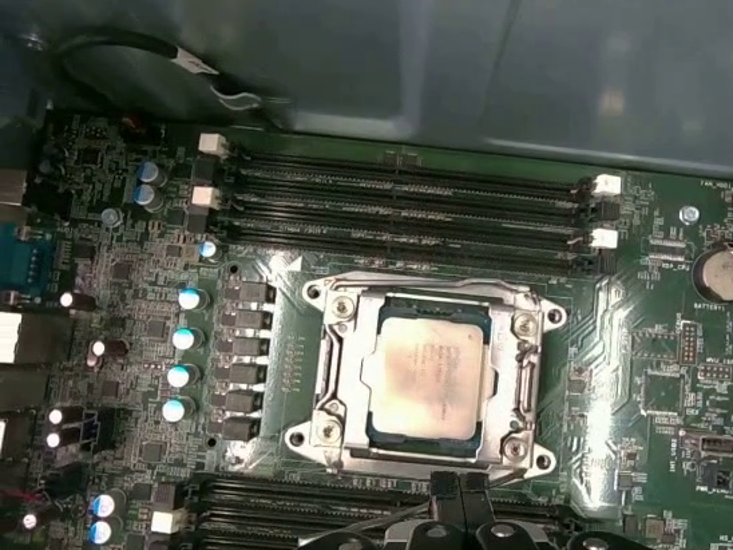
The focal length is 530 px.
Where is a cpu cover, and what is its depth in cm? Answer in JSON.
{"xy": [515, 367], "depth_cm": 20.0}
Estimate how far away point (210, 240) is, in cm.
20.1
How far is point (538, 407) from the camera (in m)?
0.205
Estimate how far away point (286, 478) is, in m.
0.199
